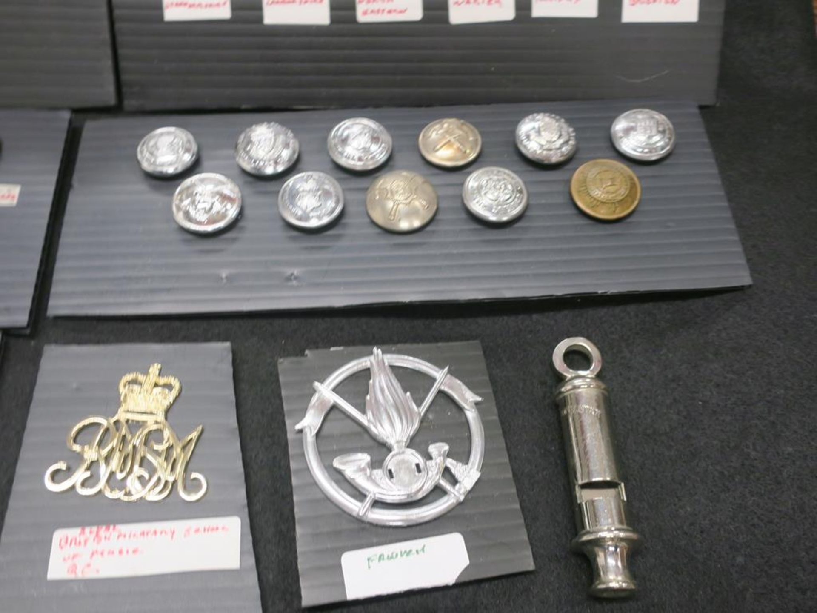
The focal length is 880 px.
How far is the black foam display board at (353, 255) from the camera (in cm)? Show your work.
Edges: (61, 224), (728, 198)
Real size ≈ 24.2 cm
Apparent size = √((728 - 61)² + (224 - 198)²) = 668 px
Depth = focal length × real size / apparent size = 880 × 24.2 / 668 = 31.9 cm
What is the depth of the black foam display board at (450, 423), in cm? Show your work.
Edges: (380, 346), (420, 589)
Real size ≈ 8.0 cm
Apparent size = √((420 - 380)² + (589 - 346)²) = 246 px
Depth = focal length × real size / apparent size = 880 × 8.0 / 246 = 28.6 cm
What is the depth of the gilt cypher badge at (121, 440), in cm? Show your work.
Edges: (43, 481), (207, 481)
Real size ≈ 5.2 cm
Apparent size = 207 - 43 = 164 px
Depth = focal length × real size / apparent size = 880 × 5.2 / 164 = 27.9 cm
